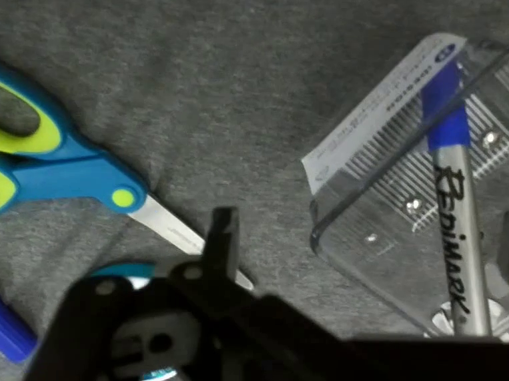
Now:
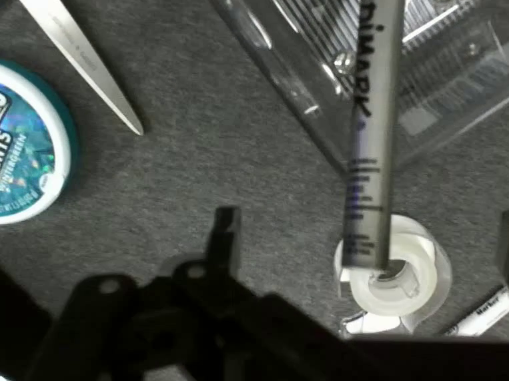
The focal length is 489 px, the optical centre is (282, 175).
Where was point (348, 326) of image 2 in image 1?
hidden
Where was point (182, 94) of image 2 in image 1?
[280, 251]
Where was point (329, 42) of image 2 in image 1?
[394, 188]
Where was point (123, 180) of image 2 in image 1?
hidden
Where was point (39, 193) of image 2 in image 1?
hidden
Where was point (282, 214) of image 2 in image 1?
[374, 314]
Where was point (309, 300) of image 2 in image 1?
hidden
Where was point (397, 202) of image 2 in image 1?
hidden
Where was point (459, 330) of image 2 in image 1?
out of view
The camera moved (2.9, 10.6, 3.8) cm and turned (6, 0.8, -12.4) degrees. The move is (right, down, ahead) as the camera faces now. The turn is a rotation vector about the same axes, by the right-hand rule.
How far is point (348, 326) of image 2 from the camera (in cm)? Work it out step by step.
In image 1: hidden, so can't triangulate
Depth by eye ~ 27.7 cm
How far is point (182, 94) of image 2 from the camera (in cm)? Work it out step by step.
In image 1: (280, 251)
Lens distortion: small
Without the rotation = (280, 251) rotated by (-6, -0.8, 12.4) degrees = (251, 301)
Shift in y = 301 - 94 = 207 px
Pixels from centre = 301 - 175 = 126 px
Depth = (focal length * move down - pixels from centre * move ahead) / shift = (489 * 10.6 - 126 * 3.8) / 207 = (5183.4 - 478.8) / 207 = 4704.6 / 207 = 22.7 cm
